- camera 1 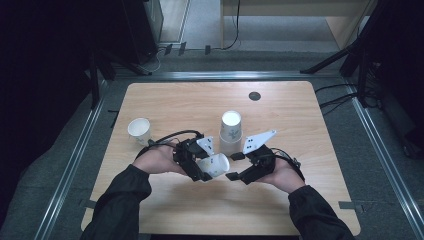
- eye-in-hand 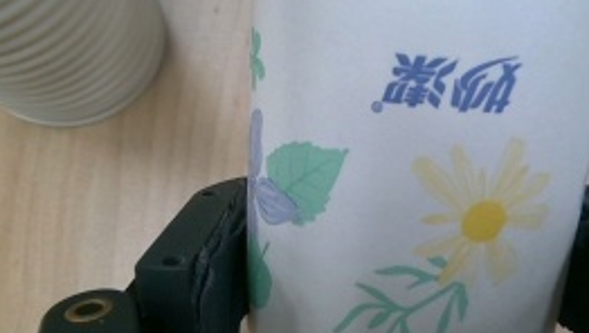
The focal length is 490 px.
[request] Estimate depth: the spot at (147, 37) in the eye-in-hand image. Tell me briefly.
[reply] About 18.2 centimetres from the camera.
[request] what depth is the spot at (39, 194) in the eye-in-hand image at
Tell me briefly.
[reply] Roughly 18.8 centimetres.
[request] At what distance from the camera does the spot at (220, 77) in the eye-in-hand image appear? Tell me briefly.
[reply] 19.5 centimetres from the camera.
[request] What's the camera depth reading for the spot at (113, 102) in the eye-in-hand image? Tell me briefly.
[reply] About 18.7 centimetres.
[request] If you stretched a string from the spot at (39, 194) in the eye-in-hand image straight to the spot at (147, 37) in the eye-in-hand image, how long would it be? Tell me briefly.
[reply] Just about 7.0 centimetres.
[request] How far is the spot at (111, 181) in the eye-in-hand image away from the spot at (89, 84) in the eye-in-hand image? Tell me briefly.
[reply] My estimate is 3.7 centimetres.
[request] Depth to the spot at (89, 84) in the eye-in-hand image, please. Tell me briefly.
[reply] It's 16.9 centimetres away.
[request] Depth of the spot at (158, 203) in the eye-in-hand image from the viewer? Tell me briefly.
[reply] Estimated at 18.5 centimetres.
